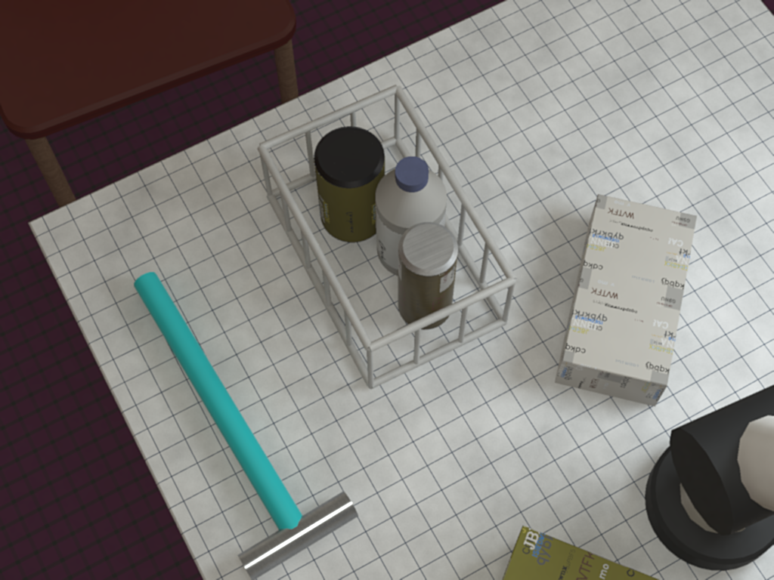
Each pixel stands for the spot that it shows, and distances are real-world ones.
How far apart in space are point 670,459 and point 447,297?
0.250 m

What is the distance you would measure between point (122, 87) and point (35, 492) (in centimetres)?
67.5

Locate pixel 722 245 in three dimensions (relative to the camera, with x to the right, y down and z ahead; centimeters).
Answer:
(33.6, -4.4, 126.2)

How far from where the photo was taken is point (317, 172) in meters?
1.169

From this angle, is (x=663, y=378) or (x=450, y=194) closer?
(x=663, y=378)

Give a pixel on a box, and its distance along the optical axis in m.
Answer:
(627, 300), 1.173 m

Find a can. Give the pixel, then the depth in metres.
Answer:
(426,272), 1.106 metres

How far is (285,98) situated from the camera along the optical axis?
1957mm

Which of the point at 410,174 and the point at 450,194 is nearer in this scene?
the point at 410,174

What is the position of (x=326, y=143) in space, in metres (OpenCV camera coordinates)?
(-0.056, -0.136, 1.171)

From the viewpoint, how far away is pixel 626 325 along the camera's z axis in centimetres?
116.3

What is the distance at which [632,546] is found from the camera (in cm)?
113.9

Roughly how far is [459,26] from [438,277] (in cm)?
38.0

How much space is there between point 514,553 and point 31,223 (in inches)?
23.14

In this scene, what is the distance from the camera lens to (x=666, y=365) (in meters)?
1.147

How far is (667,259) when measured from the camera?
3.906ft

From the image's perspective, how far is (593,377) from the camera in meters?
1.167

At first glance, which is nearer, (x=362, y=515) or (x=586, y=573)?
(x=586, y=573)

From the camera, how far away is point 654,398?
1174 millimetres
